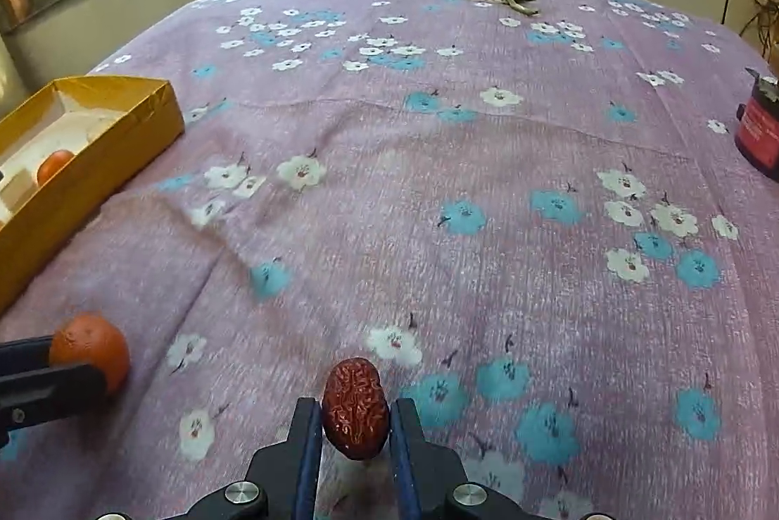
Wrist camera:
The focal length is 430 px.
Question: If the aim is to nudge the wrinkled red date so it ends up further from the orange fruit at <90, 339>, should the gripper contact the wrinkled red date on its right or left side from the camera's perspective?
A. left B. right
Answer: A. left

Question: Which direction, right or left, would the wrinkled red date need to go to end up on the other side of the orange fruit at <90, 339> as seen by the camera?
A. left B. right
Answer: A. left

